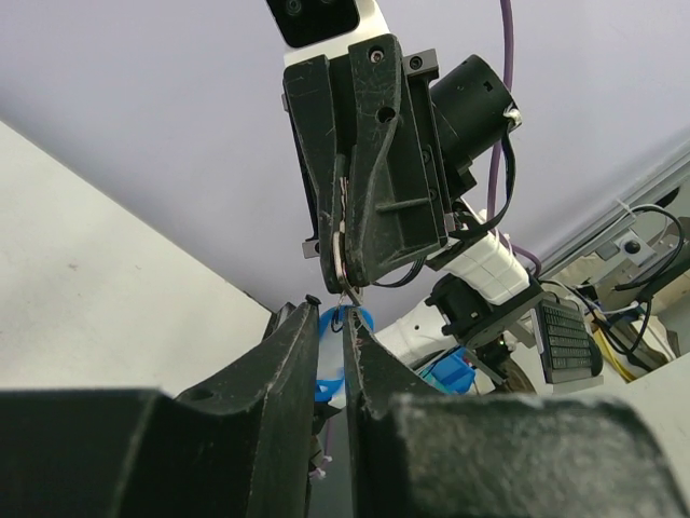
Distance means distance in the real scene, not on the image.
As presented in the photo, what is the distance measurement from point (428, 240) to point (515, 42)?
0.591 meters

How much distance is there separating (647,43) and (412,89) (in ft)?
2.105

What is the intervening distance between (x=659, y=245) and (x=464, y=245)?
55.2 centimetres

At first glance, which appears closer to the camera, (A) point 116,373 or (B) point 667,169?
(A) point 116,373

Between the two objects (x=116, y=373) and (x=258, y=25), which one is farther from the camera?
(x=258, y=25)

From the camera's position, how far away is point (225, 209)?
816mm

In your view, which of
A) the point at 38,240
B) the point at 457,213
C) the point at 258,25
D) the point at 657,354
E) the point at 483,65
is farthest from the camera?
the point at 657,354

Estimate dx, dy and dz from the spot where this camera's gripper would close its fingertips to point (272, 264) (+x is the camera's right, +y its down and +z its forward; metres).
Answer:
(-0.139, -0.015, 0.720)

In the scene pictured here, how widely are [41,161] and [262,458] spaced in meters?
0.850

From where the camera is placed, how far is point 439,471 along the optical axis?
30 millimetres

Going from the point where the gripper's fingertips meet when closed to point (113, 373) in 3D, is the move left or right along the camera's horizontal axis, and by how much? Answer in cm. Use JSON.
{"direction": "left", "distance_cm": 29.9}

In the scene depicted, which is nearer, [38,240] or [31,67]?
[38,240]

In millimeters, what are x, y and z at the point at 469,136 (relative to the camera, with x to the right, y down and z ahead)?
(82, -83, 274)

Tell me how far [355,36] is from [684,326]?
3.016 m

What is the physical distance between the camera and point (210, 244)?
0.855 m

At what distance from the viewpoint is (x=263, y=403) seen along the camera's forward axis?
0.065 meters

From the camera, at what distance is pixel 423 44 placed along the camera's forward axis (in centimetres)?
65.0

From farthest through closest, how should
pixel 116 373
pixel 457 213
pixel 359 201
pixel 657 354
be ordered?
pixel 657 354, pixel 116 373, pixel 457 213, pixel 359 201

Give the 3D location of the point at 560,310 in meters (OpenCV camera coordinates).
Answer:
(0.420, 0.089, 0.814)

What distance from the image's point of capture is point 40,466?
30 mm

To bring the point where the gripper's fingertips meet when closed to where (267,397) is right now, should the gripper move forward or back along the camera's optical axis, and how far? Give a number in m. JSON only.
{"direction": "back", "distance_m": 0.079}

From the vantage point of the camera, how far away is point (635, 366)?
238.1 cm

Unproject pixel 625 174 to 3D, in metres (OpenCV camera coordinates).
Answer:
(0.488, -0.154, 0.723)

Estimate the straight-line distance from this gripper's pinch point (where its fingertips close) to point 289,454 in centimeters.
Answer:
7.6

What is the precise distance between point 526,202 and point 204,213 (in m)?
0.604

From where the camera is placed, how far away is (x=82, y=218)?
69.2 centimetres

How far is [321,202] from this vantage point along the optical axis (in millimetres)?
161
